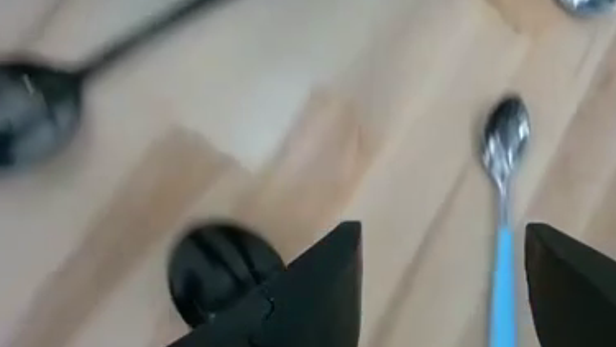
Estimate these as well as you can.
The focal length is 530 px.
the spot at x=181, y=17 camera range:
22.8 centimeters
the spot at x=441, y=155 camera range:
26.3 centimeters
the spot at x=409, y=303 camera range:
26.2 centimeters
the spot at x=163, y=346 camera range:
23.8 centimeters
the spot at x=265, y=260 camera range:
22.8 centimeters
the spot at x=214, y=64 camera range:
23.3 centimeters
